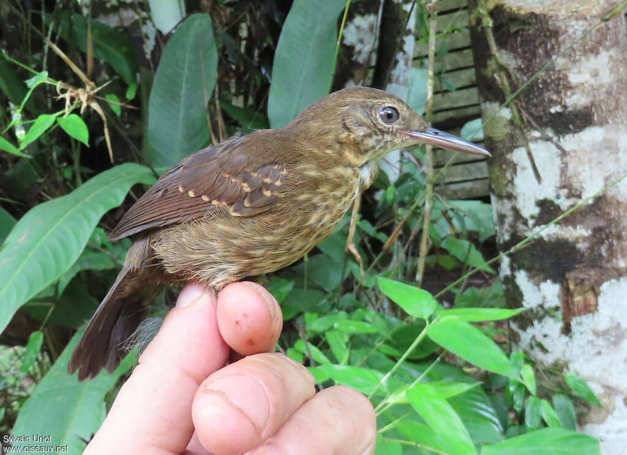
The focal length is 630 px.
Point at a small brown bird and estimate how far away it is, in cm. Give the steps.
Position in the image: (250, 206)
Edge pixels: (68, 369), (406, 106)
Apparent span = √((406 − 68)² + (369 − 106)²) = 428 px
Actual span ≈ 11.5 cm
Depth = focal length × actual span ÷ apparent span = 630 × 11.5 ÷ 428 = 16.9 cm
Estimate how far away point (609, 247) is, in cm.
18.3
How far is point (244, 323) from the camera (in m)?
0.149
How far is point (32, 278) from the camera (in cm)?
17.1
